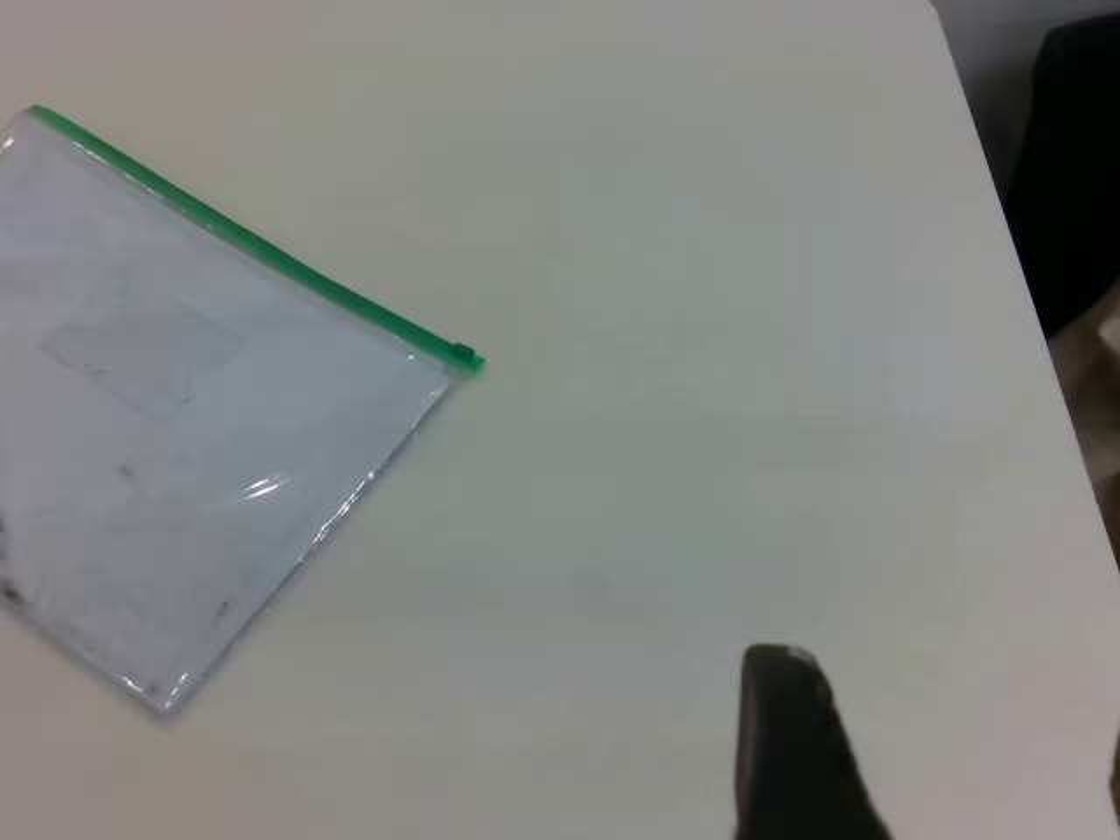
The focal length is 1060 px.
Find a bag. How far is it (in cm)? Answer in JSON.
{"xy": [195, 438], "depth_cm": 53.5}
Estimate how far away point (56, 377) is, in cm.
55.2
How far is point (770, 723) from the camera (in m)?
0.105
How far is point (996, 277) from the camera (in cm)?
59.4
